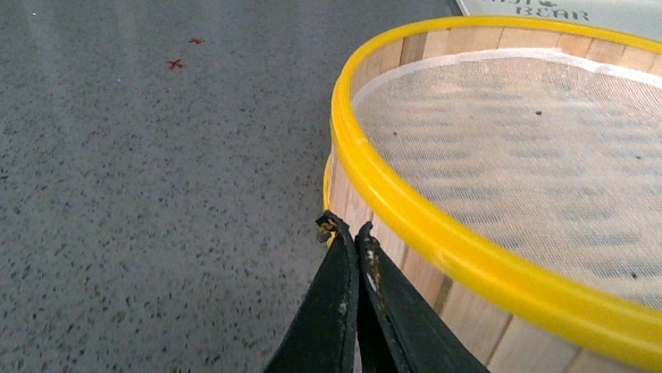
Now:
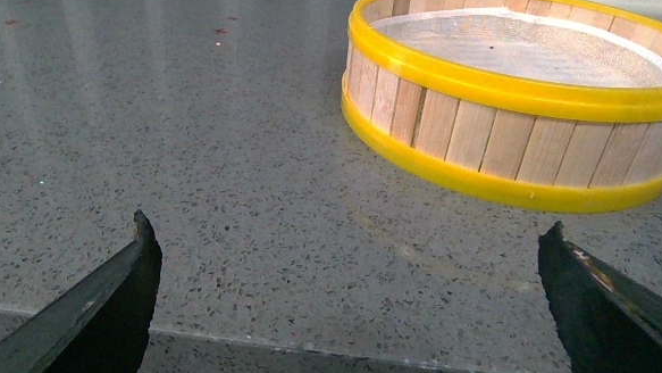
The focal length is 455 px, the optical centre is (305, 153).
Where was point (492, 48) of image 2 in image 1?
[539, 114]
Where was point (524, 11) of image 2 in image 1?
[583, 56]
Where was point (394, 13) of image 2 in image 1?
[402, 60]
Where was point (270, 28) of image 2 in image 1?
[243, 56]
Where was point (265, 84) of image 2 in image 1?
[218, 165]
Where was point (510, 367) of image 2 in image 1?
out of view
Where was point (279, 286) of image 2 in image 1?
out of view
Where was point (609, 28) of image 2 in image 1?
out of view
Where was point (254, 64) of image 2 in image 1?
[211, 123]
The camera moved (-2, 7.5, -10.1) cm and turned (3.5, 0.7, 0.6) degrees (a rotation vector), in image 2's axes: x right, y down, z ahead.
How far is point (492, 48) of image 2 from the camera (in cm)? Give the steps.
Same point in image 1: (539, 114)
Lens distortion: small
Corrected for the turn = (539, 114) rotated by (-3.5, -0.7, -0.6) degrees = (531, 140)
Disparity in y = 140 - 48 = 92 px
Pixels from centre = 140 - 153 = -13 px
Depth = (focal length * move down - pixels from centre * move ahead) / disparity = (455 * 7.5 - (-13) * (-10.1)) / 92 = (3412.5 - 131.3) / 92 = 3281.2 / 92 = 35.7 cm
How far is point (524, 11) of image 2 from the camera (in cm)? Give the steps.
Same point in image 1: (583, 56)
Lens distortion: small
Corrected for the turn = (583, 56) rotated by (-3.5, -0.7, -0.6) degrees = (572, 83)
Disparity in y = 83 - 11 = 72 px
Pixels from centre = 83 - 153 = -70 px
Depth = (focal length * move down - pixels from centre * move ahead) / disparity = (455 * 7.5 - (-70) * (-10.1)) / 72 = (3412.5 - 707) / 72 = 2705.5 / 72 = 37.6 cm
